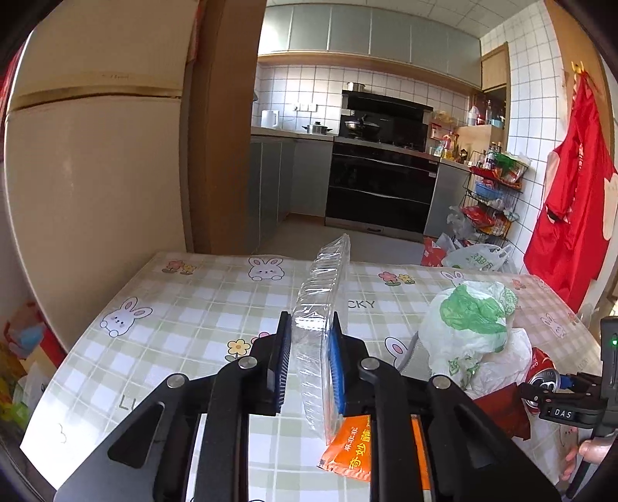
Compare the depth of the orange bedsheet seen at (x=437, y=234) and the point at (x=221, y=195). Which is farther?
orange bedsheet not found
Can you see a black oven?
yes
